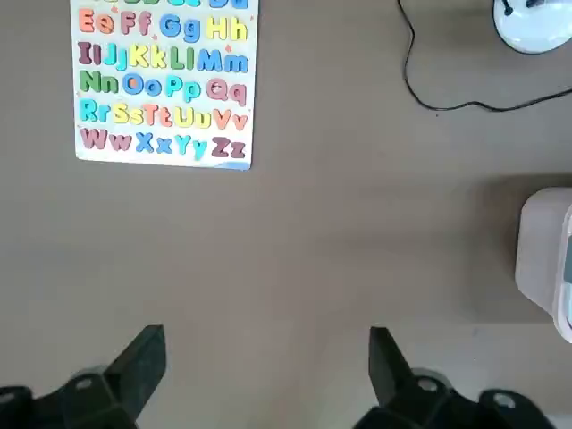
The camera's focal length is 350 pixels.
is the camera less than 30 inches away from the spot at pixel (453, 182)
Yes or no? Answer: yes
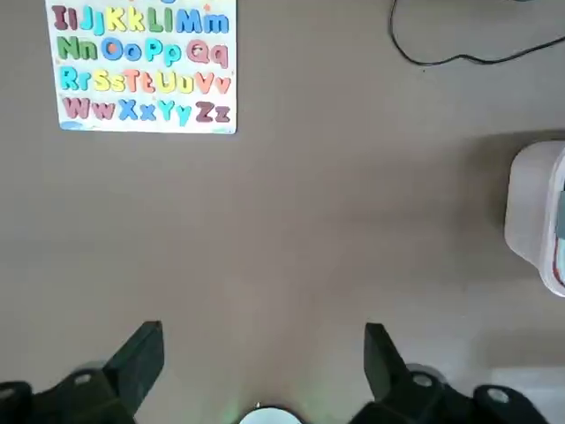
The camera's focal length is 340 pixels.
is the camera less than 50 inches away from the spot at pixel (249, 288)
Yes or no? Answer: yes
